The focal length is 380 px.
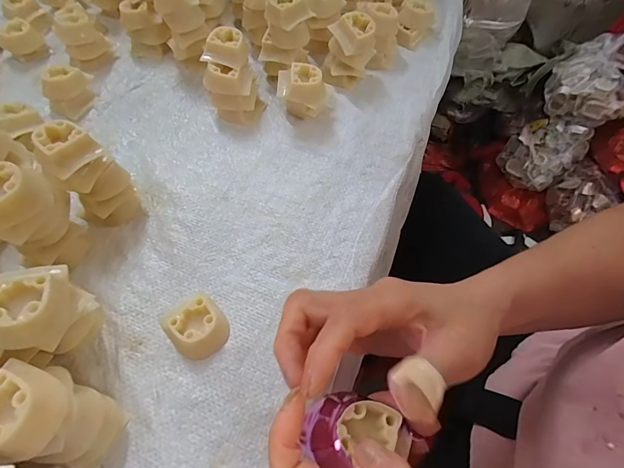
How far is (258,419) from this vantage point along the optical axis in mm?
242

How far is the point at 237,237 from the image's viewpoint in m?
0.315

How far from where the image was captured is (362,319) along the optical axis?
178mm

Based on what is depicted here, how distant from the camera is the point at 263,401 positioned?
24.7cm

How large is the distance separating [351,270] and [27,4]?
0.501 m

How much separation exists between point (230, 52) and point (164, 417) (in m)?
0.308

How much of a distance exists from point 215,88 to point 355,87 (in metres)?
0.150

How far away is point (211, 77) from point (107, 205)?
150mm

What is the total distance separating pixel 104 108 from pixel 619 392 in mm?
485

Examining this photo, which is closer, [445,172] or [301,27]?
[301,27]

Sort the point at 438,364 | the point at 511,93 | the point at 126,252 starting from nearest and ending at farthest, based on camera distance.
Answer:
the point at 438,364, the point at 126,252, the point at 511,93

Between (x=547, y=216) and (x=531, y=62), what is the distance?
44.6 cm

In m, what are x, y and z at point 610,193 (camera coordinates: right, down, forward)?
(0.796, -0.107, 1.005)

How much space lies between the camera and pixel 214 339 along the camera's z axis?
259mm

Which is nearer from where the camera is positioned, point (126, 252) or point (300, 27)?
point (126, 252)

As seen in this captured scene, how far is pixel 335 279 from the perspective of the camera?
0.295 meters

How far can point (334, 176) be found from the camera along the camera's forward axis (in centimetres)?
34.8

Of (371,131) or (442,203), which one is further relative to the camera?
(442,203)

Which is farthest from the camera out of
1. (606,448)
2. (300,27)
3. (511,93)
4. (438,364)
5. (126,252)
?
(511,93)

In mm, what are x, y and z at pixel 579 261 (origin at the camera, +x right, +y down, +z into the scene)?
(179, 19, 252)

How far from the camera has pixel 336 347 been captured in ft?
0.565

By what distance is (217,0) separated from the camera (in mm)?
432

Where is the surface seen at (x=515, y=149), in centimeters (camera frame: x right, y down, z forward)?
(58.5, -24.1, 108.1)
